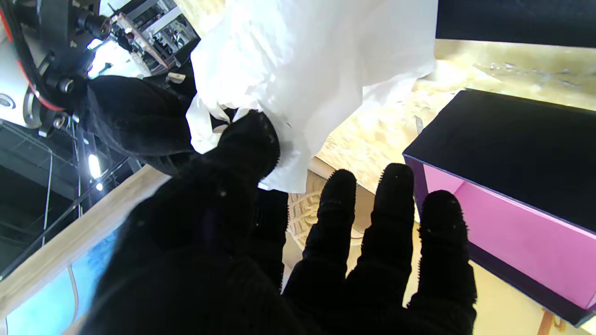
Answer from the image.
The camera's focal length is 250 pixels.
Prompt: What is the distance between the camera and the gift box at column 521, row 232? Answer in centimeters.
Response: 23.0

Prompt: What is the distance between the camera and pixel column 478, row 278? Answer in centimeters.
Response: 40.3

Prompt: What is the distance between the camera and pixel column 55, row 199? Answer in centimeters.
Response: 340.4

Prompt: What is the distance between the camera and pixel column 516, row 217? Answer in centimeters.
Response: 24.0

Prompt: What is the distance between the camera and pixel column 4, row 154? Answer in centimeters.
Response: 319.7

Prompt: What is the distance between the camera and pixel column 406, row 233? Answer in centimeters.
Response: 12.6

